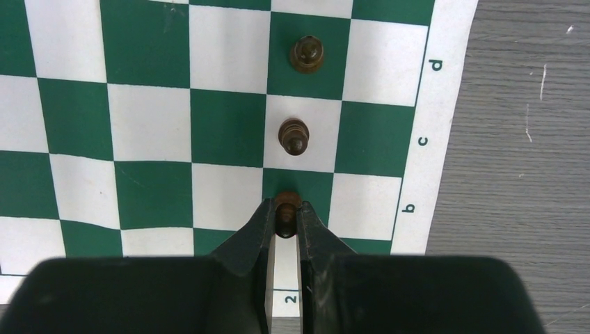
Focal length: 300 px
**How far away from the fingertips is the green-and-white checked board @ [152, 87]?
a) 86mm b) 159mm**
a) 86mm

